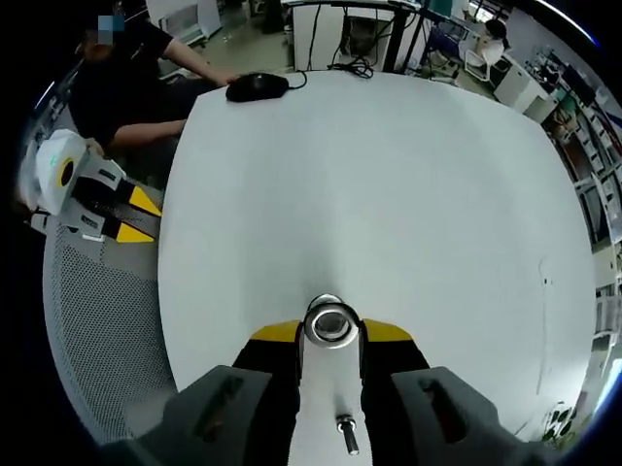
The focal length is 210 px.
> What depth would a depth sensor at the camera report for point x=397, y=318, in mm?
I'd say 184mm.
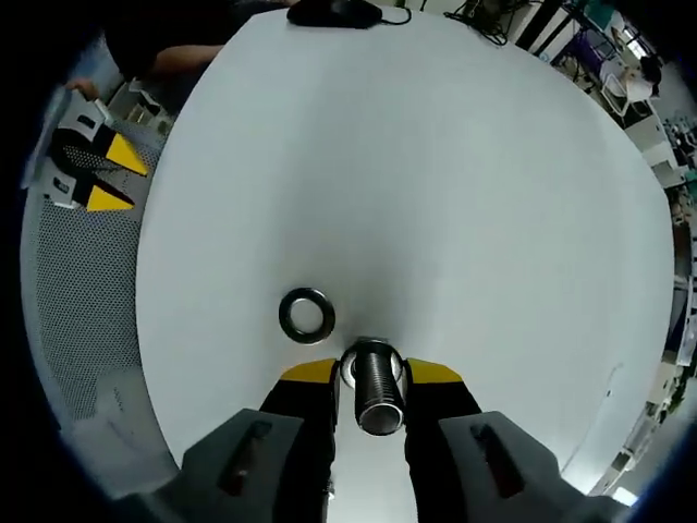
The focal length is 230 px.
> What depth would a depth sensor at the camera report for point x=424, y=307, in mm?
I'd say 138mm.
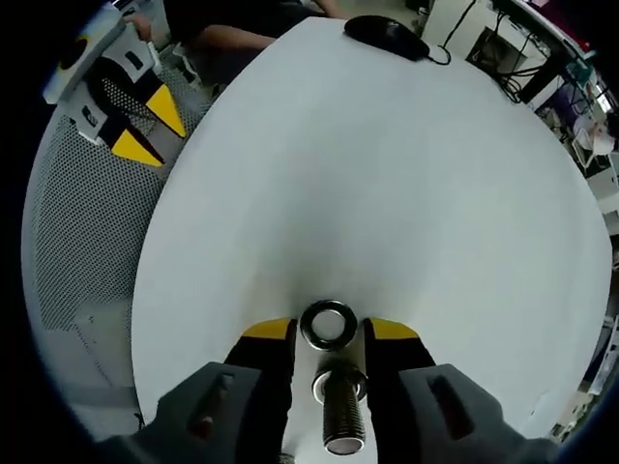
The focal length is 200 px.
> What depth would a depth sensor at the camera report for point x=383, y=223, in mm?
I'd say 132mm.
